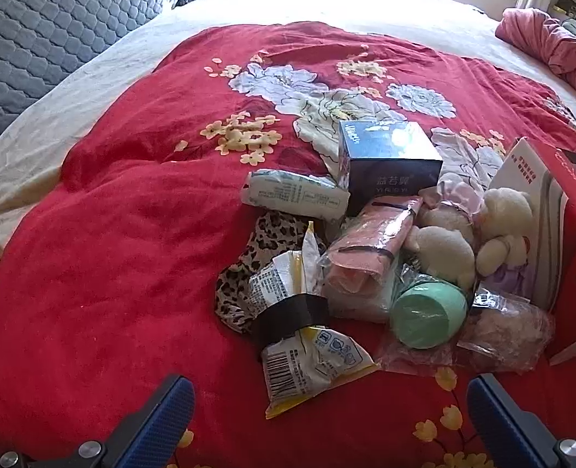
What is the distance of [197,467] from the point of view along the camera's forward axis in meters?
0.160

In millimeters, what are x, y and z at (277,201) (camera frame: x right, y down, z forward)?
(-8, -23, 238)

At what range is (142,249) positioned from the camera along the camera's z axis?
9.94 inches

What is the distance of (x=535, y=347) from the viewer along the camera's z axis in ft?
0.554

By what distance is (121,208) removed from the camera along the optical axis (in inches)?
10.61

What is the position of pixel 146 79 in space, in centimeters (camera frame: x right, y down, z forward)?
(-21.9, -23.8, 44.0)

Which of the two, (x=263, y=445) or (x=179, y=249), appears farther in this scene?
(x=179, y=249)

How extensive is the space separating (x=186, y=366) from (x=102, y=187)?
0.197 m

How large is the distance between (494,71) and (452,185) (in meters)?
0.530

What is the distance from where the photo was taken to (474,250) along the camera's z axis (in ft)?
0.687

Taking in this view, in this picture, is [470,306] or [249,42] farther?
[249,42]

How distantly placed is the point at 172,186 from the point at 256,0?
940 mm

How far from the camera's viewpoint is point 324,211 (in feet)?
0.792

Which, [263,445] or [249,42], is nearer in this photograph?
[263,445]

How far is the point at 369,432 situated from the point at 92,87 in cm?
63.2

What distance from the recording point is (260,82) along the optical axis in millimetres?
458

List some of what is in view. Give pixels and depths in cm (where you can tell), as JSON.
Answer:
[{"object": "mint green cup", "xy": [427, 312], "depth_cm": 18.0}, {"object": "pink bagged cloth", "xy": [369, 254], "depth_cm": 18.7}, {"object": "red floral blanket", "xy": [118, 254], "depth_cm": 24.4}, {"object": "leopard-print fabric", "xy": [263, 254]}, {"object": "dark blue box", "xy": [389, 161], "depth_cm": 23.7}]

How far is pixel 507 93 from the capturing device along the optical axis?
1.607 ft
